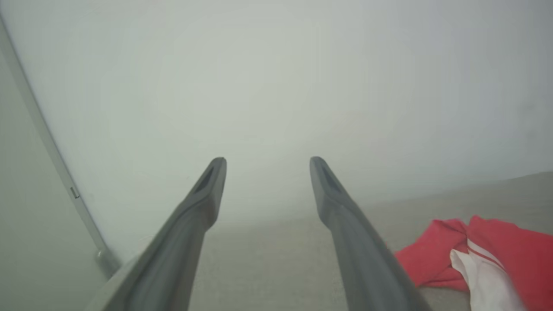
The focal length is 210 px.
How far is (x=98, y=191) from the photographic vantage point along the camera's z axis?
0.63m

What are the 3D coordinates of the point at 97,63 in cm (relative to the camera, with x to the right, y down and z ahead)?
(-46.2, -22.0, 52.7)

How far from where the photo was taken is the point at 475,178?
0.64 meters

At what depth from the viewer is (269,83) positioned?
1.817ft

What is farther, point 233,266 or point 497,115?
point 497,115

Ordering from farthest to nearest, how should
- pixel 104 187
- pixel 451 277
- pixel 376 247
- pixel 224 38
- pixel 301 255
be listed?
pixel 104 187
pixel 224 38
pixel 301 255
pixel 451 277
pixel 376 247

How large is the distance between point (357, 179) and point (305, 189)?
6.15 inches

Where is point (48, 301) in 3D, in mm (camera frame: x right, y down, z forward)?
(-560, 377, 470)

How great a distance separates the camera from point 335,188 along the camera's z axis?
8.3cm

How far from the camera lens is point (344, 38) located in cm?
53.0

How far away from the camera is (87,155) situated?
593 mm

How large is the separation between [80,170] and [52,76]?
0.884 feet

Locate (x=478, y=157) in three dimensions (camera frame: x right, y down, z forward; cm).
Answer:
(61.2, 2.9, 62.0)

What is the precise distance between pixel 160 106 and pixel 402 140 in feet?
2.23

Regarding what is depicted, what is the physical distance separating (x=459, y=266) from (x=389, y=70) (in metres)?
0.47

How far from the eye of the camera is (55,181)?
562mm

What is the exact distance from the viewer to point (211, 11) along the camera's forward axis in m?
0.51

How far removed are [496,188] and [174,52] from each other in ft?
2.58

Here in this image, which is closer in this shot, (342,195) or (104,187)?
(342,195)

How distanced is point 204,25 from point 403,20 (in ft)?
1.64

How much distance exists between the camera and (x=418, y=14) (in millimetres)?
519

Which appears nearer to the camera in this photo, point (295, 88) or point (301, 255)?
point (301, 255)

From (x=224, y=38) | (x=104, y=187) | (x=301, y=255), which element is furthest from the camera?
(x=104, y=187)
